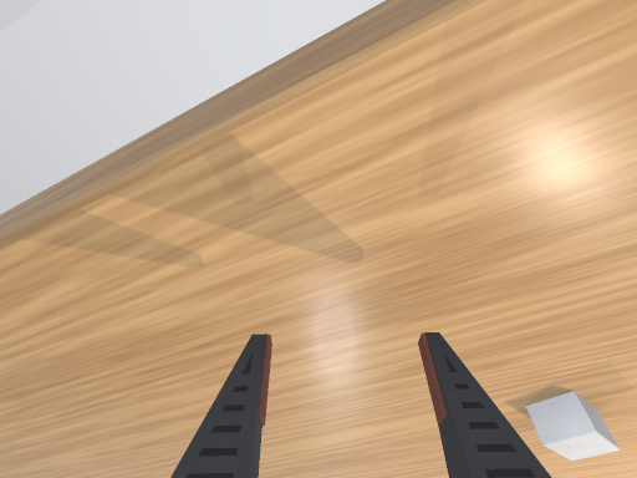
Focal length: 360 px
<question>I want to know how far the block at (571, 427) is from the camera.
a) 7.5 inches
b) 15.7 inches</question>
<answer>a)</answer>
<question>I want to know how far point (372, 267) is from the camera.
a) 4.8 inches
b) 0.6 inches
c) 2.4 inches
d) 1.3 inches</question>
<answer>a)</answer>
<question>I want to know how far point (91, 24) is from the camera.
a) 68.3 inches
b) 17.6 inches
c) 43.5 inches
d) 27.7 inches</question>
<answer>d)</answer>
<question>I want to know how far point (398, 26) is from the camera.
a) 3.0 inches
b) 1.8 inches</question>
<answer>a)</answer>
